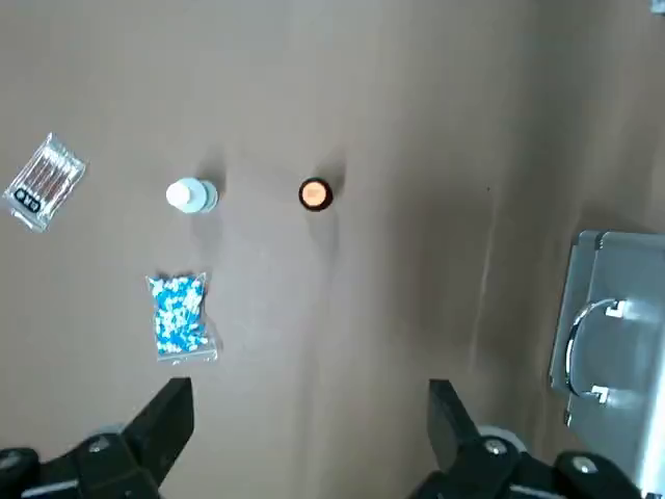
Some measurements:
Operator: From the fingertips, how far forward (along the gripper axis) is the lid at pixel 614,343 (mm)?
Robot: 267 mm
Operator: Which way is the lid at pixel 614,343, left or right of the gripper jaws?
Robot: right
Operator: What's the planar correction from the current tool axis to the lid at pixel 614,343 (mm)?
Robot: right 302 mm / down 77 mm
